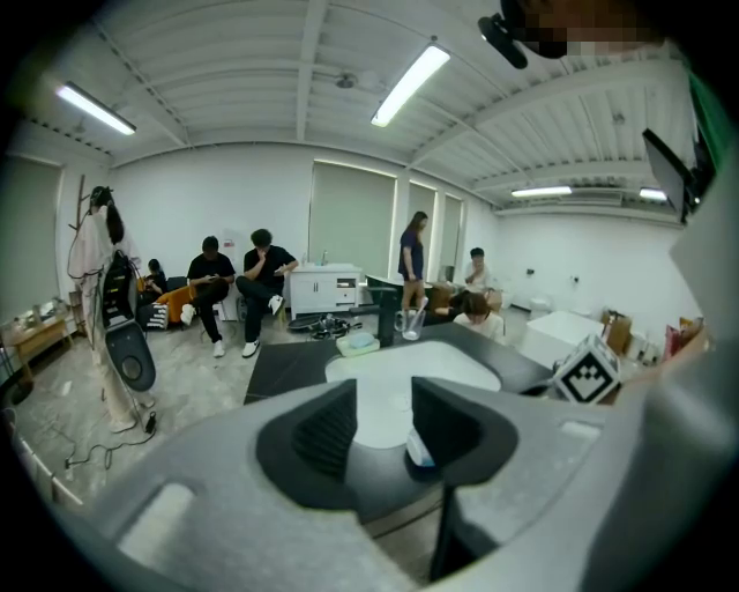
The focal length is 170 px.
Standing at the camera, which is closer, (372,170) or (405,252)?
(405,252)

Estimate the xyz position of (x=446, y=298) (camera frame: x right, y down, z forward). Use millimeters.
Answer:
(1171, 101, 2920)

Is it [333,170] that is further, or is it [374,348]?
[333,170]

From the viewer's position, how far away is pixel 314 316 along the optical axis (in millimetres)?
2243

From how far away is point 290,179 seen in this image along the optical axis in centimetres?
222.2

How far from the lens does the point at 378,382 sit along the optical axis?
0.432m

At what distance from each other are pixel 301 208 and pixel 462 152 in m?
2.751

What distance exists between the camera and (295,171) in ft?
7.265

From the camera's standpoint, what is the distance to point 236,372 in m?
1.186

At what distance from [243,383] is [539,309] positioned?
473.1cm

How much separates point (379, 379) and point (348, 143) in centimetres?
310.1

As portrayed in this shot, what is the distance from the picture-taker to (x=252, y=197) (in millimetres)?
2048

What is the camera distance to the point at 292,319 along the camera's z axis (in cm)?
221.7

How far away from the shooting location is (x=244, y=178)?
191.4 cm

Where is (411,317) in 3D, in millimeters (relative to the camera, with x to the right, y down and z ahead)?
(112, 83, 585)

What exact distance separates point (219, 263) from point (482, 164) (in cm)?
428.3

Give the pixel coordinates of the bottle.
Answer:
[422,445]

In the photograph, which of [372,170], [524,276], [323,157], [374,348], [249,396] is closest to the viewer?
[249,396]
